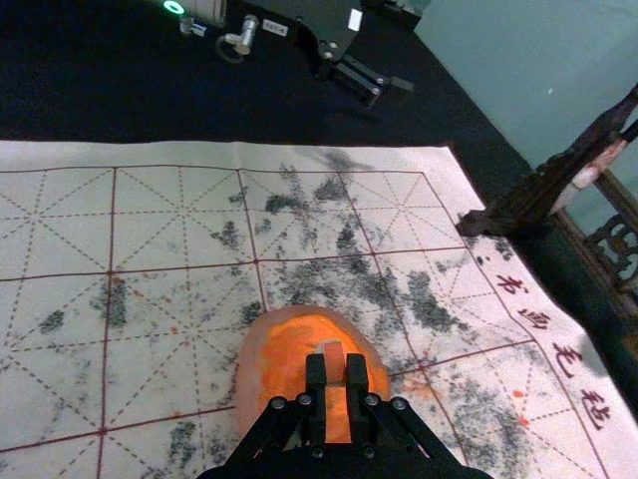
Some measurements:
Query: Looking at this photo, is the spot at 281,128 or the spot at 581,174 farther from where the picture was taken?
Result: The spot at 281,128 is more distant.
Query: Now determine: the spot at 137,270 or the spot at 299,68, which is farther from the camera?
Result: Probably the spot at 299,68.
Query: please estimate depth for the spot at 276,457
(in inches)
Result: Roughly 3.9 in from the viewpoint.
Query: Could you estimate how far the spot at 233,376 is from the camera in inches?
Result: It's about 9.3 in away.
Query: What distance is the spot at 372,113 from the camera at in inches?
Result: Its depth is about 18.2 in.
